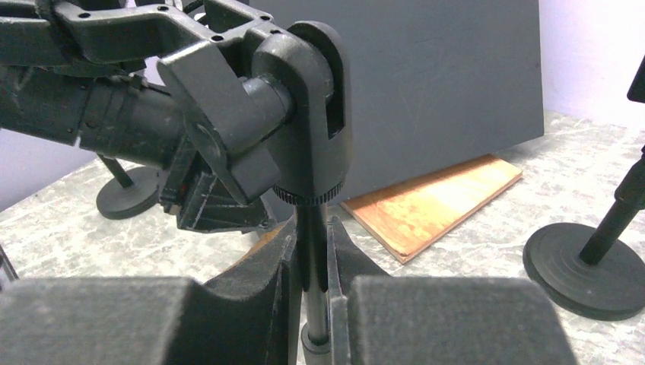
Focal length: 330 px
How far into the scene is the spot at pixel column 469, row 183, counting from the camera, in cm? 44.3 cm
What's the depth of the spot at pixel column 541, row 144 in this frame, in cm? 50.0 cm
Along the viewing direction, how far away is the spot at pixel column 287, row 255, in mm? 97 mm
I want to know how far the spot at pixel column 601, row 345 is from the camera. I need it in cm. 29.5 cm
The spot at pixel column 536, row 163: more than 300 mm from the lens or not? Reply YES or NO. YES
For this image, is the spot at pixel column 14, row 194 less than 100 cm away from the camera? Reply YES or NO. YES
